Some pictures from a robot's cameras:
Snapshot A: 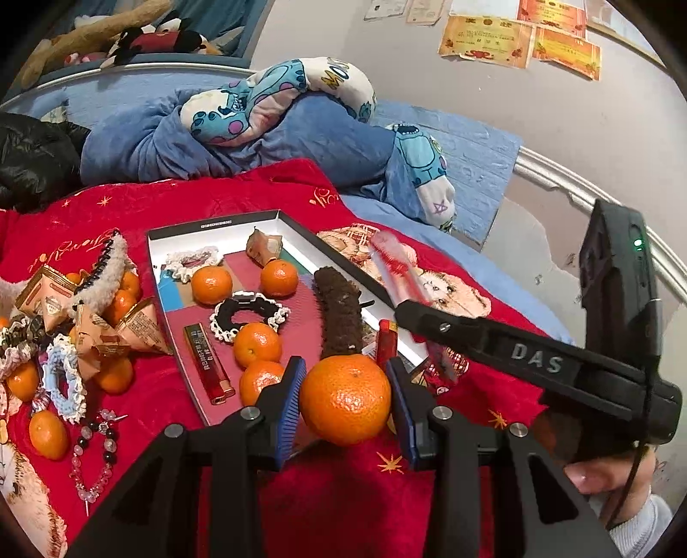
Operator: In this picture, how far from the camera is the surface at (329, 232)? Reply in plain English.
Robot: As far as I can tell, the surface at (329, 232) is 41.9 cm from the camera.
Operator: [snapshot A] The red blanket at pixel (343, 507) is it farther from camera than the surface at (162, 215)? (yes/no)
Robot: No
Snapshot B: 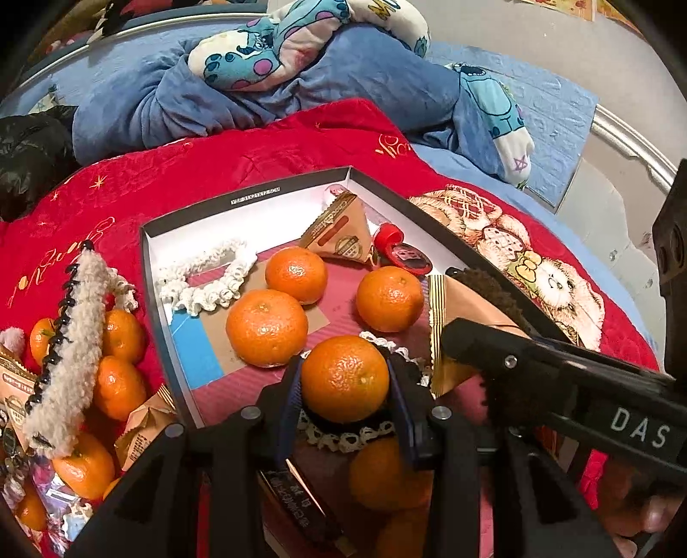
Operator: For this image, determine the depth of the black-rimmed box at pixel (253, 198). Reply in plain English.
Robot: Seen from the camera, the black-rimmed box at pixel (253, 198) lies at a depth of 21.2 cm.
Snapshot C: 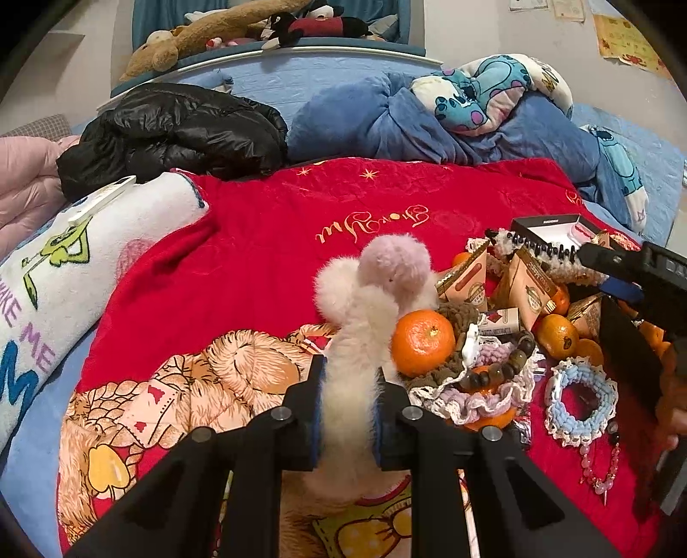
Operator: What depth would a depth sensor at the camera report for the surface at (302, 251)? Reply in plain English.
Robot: The range from the camera to the surface at (302, 251) is 29.0 cm.
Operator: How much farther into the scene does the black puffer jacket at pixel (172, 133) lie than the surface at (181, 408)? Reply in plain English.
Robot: Relative to the camera, the black puffer jacket at pixel (172, 133) is deeper than the surface at (181, 408) by 29.6 cm.
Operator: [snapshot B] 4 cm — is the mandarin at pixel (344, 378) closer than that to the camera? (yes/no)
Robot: No
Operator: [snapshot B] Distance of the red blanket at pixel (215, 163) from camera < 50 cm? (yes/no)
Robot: Yes
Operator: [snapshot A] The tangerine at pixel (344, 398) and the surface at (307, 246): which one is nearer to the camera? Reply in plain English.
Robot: The nearer to the camera, of the tangerine at pixel (344, 398) and the surface at (307, 246), is the tangerine at pixel (344, 398).
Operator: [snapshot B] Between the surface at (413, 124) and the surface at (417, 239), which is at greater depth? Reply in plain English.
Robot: Of the surface at (413, 124) and the surface at (417, 239), the one farther from the camera is the surface at (413, 124).
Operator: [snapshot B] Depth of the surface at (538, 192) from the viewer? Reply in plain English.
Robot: In camera coordinates, the surface at (538, 192) has a depth of 57.1 cm.
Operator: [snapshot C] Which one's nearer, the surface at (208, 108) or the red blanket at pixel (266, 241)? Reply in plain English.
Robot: Of the surface at (208, 108) and the red blanket at pixel (266, 241), nearest the camera position is the red blanket at pixel (266, 241).
